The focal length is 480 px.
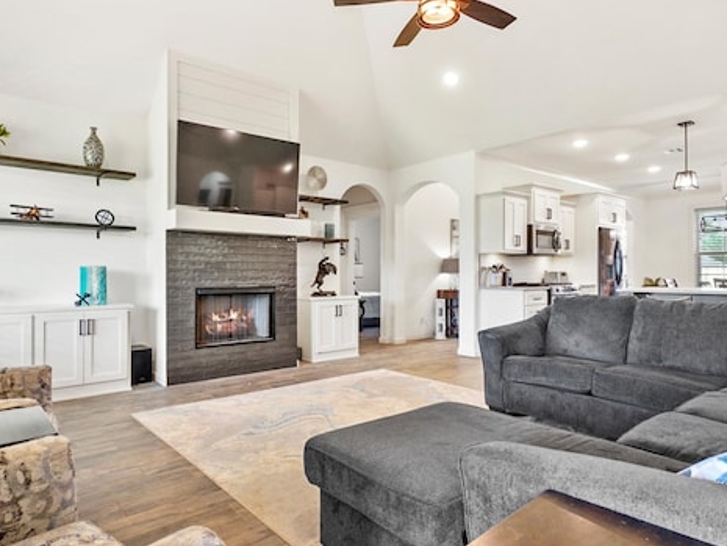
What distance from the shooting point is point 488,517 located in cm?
123

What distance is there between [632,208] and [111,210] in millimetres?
9618

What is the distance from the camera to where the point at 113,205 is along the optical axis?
4.91 metres

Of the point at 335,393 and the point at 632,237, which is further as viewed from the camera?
the point at 632,237

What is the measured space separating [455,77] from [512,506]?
5.20 m

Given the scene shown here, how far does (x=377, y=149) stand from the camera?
7.13 m

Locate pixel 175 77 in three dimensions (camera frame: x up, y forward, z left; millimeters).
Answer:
(1967, 4634, 1892)

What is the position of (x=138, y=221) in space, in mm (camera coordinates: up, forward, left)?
(570, 5084, 2485)

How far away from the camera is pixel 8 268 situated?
4.27 metres

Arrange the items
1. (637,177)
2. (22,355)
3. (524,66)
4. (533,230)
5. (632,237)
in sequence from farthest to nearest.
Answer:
(632,237) > (637,177) > (533,230) > (524,66) > (22,355)

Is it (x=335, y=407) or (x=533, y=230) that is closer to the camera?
(x=335, y=407)

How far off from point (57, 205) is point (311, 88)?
313 cm

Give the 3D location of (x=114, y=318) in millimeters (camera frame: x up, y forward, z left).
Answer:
(-430, 4398, 2370)

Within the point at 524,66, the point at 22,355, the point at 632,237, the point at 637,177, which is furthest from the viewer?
the point at 632,237

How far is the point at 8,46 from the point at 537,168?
6954 millimetres

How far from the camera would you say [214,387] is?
4.64 meters

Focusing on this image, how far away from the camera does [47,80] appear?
170 inches

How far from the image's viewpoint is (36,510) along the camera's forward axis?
1267 millimetres

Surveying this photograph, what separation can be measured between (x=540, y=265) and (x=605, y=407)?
16.8 feet

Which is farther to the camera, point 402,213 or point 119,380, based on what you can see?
point 402,213

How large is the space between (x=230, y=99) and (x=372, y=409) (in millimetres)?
3547

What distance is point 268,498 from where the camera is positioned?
2411 millimetres

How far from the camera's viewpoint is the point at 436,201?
858cm
